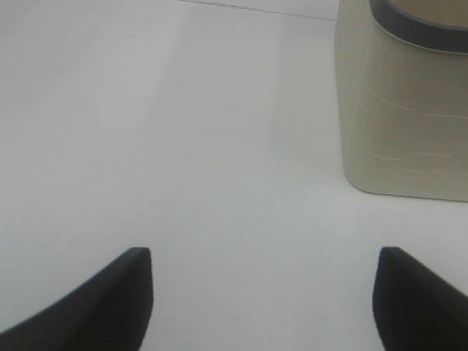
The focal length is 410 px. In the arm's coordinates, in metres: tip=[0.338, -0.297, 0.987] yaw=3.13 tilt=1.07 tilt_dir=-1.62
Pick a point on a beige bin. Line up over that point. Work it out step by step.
Beige bin: pixel (428, 110)
Where the gripper would land: below the image
Offset right in the image ~ 0.152 m
Offset up in the image ~ 0.208 m
Image right, in the arm's axes = (cos(yaw), sin(yaw)) = (cos(3.13), sin(3.13)) = (-1.000, 0.012)
Image up, in the arm's axes = (-sin(yaw), cos(yaw)) = (-0.012, -1.000)
Move = offset right * image right + offset up * image up = 0.152 * (-1.000, 0.012) + 0.208 * (-0.012, -1.000) = (-0.154, -0.206) m
Target = tip + move = (0.338, -0.297) + (-0.154, -0.206) = (0.184, -0.503) m
Distance to move = sqrt((-0.154)**2 + (-0.206)**2) = 0.257 m
Lined up before moving (within 0.02 m)? 0.257 >= 0.02, so no
